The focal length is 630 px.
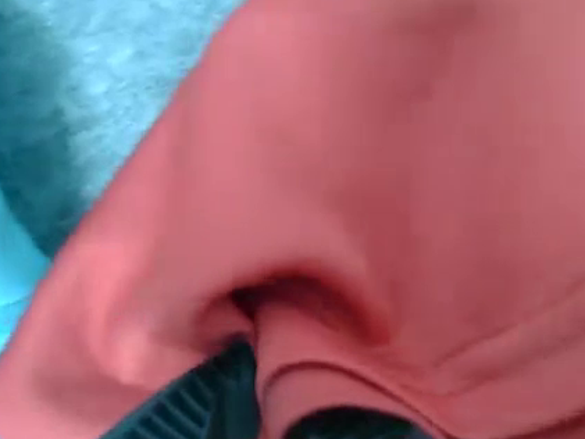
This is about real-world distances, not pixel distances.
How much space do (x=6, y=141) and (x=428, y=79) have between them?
102 mm

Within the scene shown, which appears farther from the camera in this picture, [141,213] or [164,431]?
[141,213]

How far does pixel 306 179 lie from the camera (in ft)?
0.444

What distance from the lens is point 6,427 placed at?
5.09 inches

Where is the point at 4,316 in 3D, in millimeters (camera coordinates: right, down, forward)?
(-59, 20, 128)

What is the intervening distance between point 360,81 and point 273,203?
0.033 meters

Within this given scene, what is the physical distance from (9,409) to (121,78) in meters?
0.080

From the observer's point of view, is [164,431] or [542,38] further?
[542,38]

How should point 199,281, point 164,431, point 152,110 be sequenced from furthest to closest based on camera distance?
point 152,110 → point 199,281 → point 164,431

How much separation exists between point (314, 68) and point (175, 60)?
36 mm

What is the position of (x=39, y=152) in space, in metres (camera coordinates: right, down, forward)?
(-0.062, -0.016, 0.156)

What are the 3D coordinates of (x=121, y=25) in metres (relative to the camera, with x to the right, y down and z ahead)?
(-0.041, -0.046, 0.155)

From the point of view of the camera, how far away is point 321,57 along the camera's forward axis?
0.139m

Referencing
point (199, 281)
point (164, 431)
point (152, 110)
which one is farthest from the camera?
point (152, 110)

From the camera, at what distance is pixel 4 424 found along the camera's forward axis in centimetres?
12.9

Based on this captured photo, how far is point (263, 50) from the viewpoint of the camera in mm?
139

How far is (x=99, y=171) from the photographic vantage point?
0.155 metres

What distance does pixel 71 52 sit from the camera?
15.6 cm

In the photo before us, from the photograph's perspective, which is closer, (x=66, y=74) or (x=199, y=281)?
(x=199, y=281)

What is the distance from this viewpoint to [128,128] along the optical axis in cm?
15.4

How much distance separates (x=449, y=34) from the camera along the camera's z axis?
0.138 m
